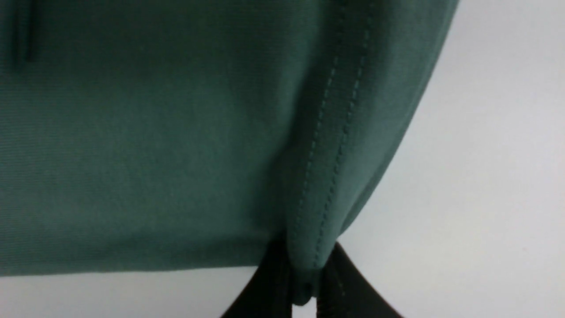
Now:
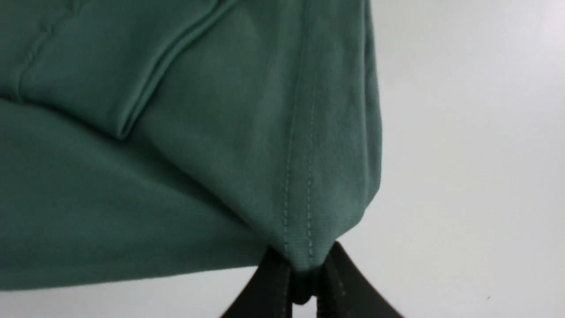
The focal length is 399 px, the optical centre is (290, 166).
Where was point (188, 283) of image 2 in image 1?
[132, 292]
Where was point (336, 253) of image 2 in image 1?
on the gripper
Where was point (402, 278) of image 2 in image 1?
[491, 264]
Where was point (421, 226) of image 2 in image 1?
[547, 189]
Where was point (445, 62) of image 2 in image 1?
out of view
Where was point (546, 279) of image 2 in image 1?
out of view
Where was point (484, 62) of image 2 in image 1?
out of view
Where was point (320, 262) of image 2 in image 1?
on the gripper
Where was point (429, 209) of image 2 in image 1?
out of view
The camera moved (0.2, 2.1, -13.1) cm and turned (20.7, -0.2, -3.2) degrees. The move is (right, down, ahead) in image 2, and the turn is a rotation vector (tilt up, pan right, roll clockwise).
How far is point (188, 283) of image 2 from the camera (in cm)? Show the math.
In image 1: (132, 292)
Lens distortion: small
Corrected for the turn = (132, 292) rotated by (-20.7, 0.2, 3.2) degrees = (88, 468)
Parallax in y = 468 - 283 = 185 px
Pixels from centre = 468 - 166 = 302 px
Depth = (focal length * move down - pixels from centre * move ahead) / parallax = (399 * 2.1 - 302 * (-13.1)) / 185 = (837.9 - (-3956.2)) / 185 = 4794.1 / 185 = 25.9 cm
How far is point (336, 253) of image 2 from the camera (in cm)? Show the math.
In image 1: it moves with the camera, so can't triangulate
Depth ~ 10.5 cm
